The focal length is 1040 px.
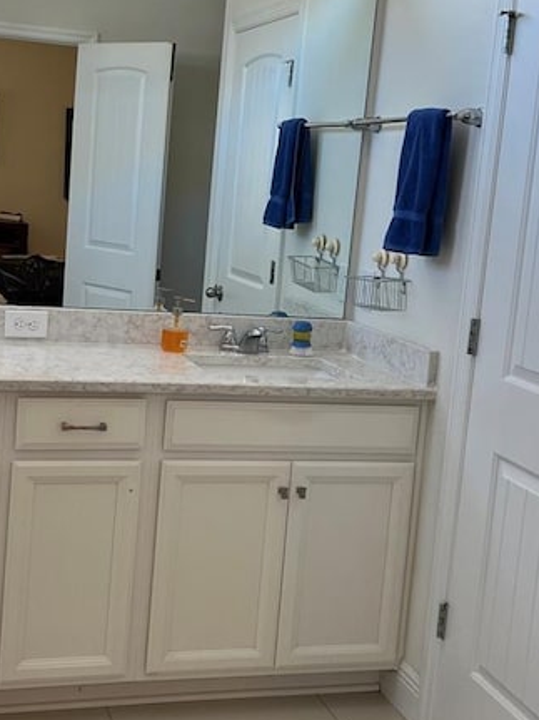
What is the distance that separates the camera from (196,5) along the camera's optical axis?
3.00m

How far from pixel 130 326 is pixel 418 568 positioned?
108cm

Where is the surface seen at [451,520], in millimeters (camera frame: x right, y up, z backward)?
(473, -417, -2806)

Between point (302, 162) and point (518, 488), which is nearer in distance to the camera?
point (518, 488)

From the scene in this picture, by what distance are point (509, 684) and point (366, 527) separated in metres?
0.56

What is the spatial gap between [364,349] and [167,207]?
2.45 feet

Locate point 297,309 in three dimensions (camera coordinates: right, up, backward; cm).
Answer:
(9, 16, -330)

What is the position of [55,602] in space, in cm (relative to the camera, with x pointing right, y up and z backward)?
(-55, -62, -265)

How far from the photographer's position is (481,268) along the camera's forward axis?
2.66 meters

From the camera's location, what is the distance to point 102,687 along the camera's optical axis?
9.20 feet

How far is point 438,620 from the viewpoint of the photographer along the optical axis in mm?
2853

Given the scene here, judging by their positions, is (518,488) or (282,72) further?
(282,72)

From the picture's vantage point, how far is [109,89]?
9.73ft

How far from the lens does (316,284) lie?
3298mm

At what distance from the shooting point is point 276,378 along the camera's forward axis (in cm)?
289

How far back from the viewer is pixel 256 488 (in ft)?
9.17

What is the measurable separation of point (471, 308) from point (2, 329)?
133 centimetres

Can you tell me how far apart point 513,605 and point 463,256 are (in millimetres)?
873

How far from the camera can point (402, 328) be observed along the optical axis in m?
3.05

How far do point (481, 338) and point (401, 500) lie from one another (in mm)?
548

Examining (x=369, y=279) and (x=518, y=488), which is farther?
(x=369, y=279)
